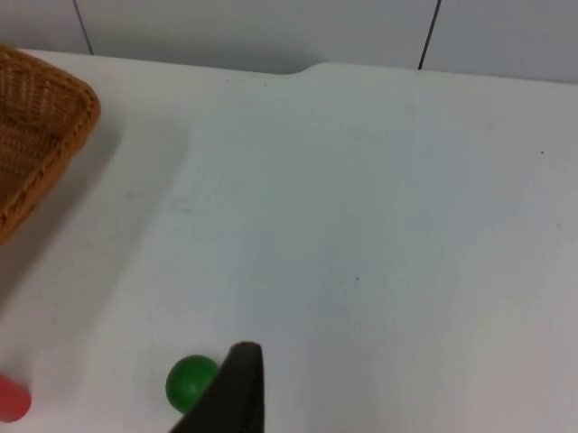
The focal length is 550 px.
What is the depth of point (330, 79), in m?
0.658
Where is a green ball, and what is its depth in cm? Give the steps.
Position in the image: (193, 373)
Opposite edges: (171, 404), (204, 356)
Size in pixels = √((204 − 171)² + (404 − 356)²) = 58 px
Actual size ≈ 4.3 cm
Distance from the camera = focal length × actual size ÷ size in pixels = 550 × 4.3 ÷ 58 = 40.8 cm
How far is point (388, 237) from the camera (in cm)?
53.7
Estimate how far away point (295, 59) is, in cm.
68.0
